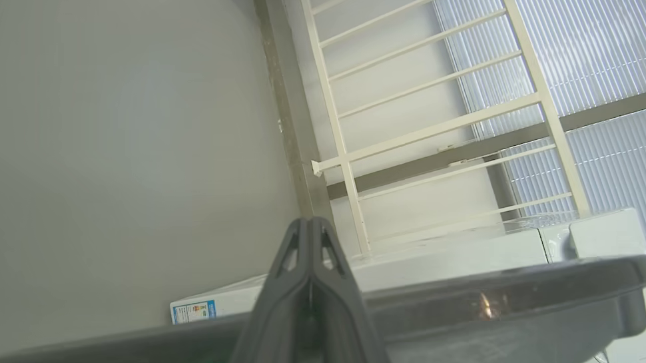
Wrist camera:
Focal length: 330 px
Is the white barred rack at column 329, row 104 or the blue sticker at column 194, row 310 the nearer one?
Pretty sure it's the blue sticker.
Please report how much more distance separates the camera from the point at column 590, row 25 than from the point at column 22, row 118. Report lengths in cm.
57.5 cm.
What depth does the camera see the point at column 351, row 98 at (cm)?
It's about 127.1 cm away.
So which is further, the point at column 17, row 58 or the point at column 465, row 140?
The farther one is the point at column 465, row 140.
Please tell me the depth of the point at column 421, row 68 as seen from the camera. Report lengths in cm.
119.0 cm.
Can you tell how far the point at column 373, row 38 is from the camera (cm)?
Somewhere near 123.4 cm.
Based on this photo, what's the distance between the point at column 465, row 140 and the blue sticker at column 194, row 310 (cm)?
It comes to 100.3 cm.
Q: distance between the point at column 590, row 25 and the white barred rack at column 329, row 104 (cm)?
I get 93.1 cm.
